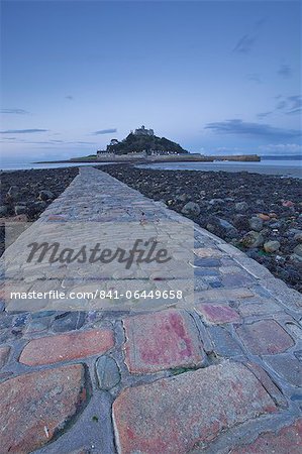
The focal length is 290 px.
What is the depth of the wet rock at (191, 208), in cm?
574.2
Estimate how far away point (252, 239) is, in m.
3.904
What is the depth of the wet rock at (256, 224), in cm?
475.0
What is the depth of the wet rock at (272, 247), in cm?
367.6
